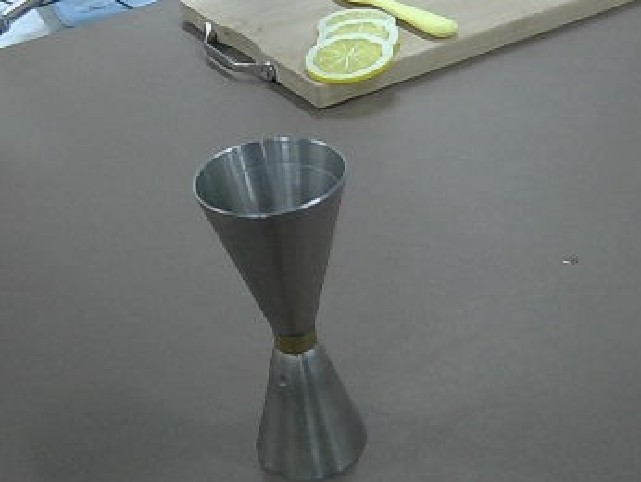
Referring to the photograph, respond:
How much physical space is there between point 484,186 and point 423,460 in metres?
0.19

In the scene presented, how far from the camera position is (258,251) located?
0.837 feet

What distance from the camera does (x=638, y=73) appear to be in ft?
1.82

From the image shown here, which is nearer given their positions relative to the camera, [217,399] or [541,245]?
[217,399]

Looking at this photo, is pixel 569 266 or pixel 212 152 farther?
pixel 212 152

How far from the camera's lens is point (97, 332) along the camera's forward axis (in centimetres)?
39.4

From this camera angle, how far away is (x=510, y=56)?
600 mm

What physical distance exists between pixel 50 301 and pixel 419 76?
11.64 inches

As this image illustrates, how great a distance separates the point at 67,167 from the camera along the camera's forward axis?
53.4cm

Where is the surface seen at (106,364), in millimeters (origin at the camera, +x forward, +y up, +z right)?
(375, -54, -93)

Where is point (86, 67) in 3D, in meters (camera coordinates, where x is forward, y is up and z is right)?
(0.668, 0.134, -0.181)

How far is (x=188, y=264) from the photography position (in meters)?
0.43

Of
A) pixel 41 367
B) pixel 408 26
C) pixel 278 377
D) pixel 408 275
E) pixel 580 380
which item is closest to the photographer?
pixel 278 377

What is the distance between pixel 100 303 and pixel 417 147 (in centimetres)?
20.5

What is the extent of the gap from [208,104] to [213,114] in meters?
0.01

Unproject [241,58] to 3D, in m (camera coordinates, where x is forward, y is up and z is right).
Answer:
(0.644, 0.136, -0.059)

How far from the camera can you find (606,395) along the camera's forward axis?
32.8cm

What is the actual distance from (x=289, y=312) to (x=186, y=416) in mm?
92

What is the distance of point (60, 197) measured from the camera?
50.4 cm

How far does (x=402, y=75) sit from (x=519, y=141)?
112 millimetres

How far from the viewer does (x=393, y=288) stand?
398mm

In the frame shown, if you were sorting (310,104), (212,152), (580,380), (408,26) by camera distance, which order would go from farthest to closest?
1. (408,26)
2. (310,104)
3. (212,152)
4. (580,380)

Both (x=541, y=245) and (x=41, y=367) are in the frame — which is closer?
(x=41, y=367)
